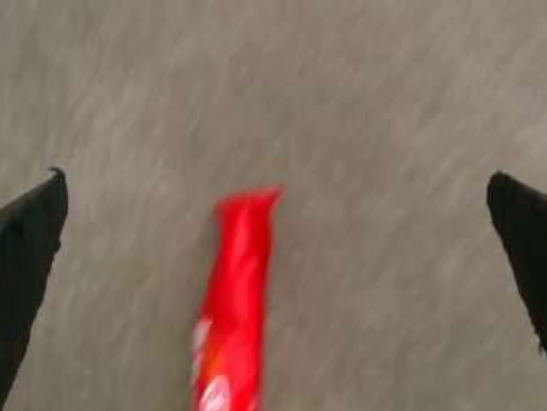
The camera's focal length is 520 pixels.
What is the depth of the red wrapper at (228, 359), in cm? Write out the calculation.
True size ≈ 3.8 cm
Opposite edges: (191, 357), (262, 361)
Size in the image = √((262 − 191)² + (361 − 357)²) = 71 px
Distance = focal length × true size ÷ size in the image = 520 × 3.8 ÷ 71 = 27.8 cm
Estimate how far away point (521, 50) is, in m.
0.398
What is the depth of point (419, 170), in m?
0.369
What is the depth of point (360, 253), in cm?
35.1
